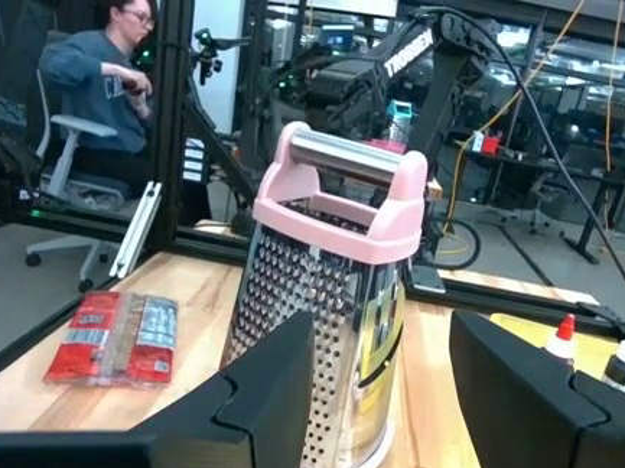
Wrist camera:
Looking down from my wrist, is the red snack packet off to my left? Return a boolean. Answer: True
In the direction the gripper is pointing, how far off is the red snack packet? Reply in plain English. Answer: In the gripper's forward direction, the gap from the tips to the red snack packet measures 314 mm.
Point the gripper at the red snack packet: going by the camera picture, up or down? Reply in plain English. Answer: Per the wrist feed, pointing the jaws at the red snack packet needs a move down.
